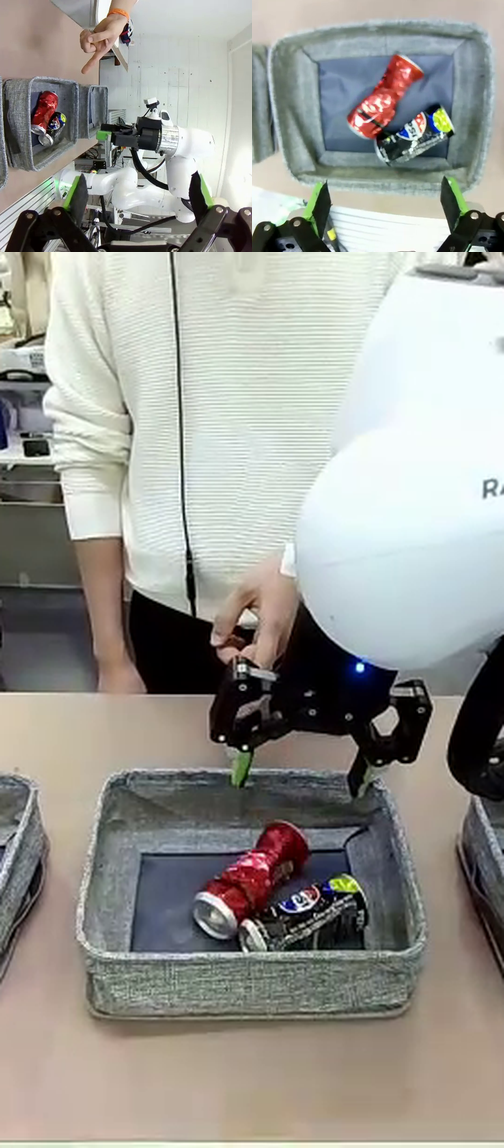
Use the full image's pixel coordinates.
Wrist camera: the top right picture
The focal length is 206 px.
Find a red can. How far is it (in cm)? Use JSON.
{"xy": [383, 96], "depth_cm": 26.7}
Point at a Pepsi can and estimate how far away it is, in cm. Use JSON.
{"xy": [417, 133], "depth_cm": 27.0}
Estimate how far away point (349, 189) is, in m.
0.288
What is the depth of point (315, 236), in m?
0.084
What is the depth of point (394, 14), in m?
0.278
